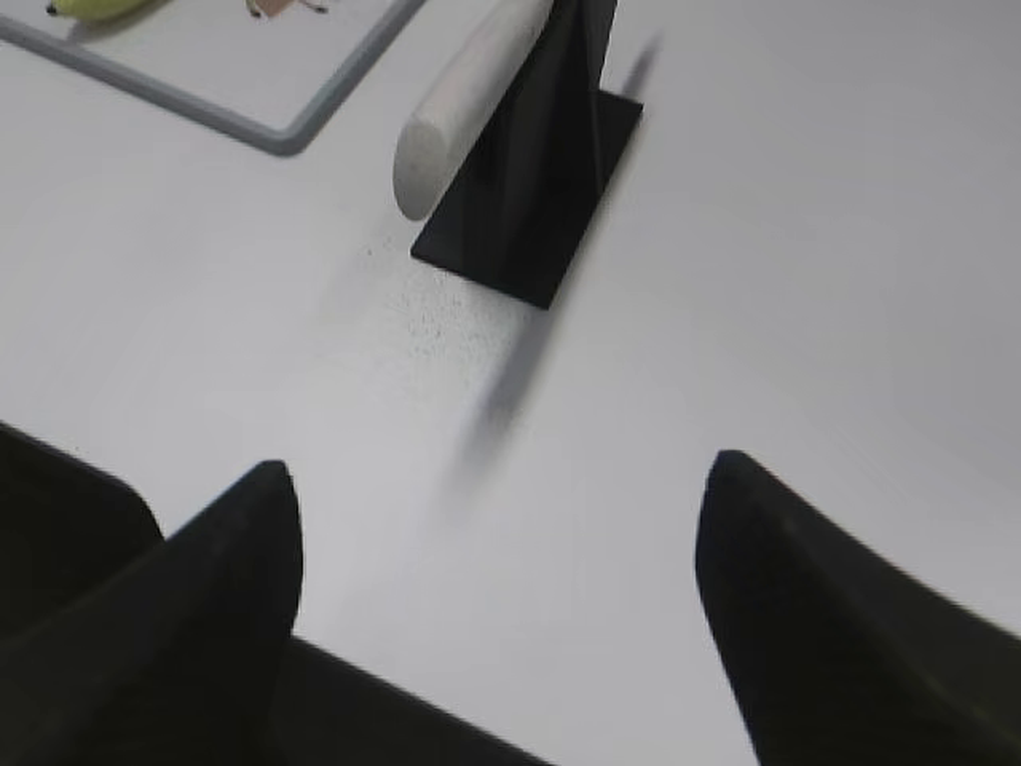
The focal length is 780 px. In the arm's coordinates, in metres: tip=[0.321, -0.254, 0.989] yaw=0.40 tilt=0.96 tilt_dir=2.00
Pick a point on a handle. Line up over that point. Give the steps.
Handle: pixel (465, 112)
Where the gripper would land: (522, 699)
Error right in the picture ≈ -0.012 m
Error up in the picture ≈ 0.158 m
Picture right, in the arm's axes = (cos(yaw), sin(yaw)) = (cos(0.40), sin(0.40)) = (0.921, 0.389)
Picture up, in the arm's axes = (-sin(yaw), cos(yaw)) = (-0.389, 0.921)
Move = error right × picture right + error up × picture up = -0.012 × (0.921, 0.389) + 0.158 × (-0.389, 0.921) = (-0.073, 0.141) m
Goal = tip + move = (0.321, -0.254) + (-0.073, 0.141) = (0.248, -0.113) m
Distance to move = √((-0.073)² + 0.141²) = 0.159 m
Lined up before the move (within 0.02 m)? 0.159 ≥ 0.02, so no
